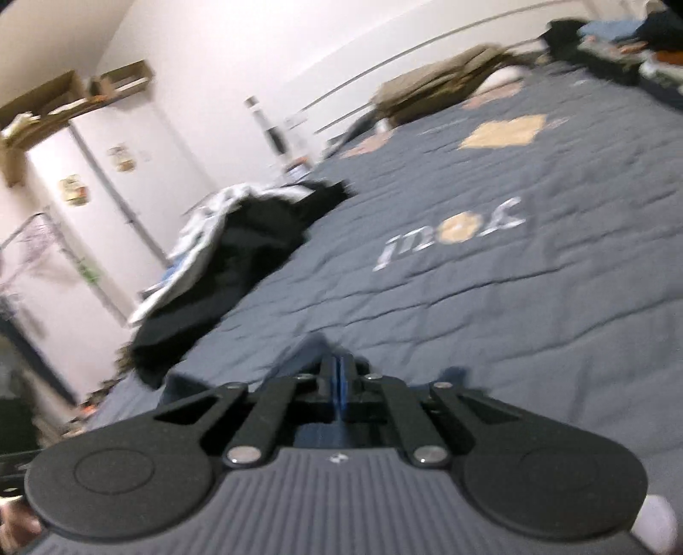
200 inches: is the spot at <139, 48> farther than that from the camera? (yes/no)
Answer: no
Tell me how far into the scene the spot at <354, 380> sits, measured from the camera. Round it.
Answer: 4 inches
Let me know the depth of the spot at <302, 59>. Round it.
Answer: 57 inches
Checking: how far is the spot at <595, 191> from my camera right now? Round it.
Answer: 11 inches
Which is the more faraway one, the spot at <509, 144> or the spot at <130, 209>?
Answer: the spot at <130, 209>
I'm wondering how far the spot at <130, 209> is from the spot at <595, 191>. Round it.
Answer: 90 inches
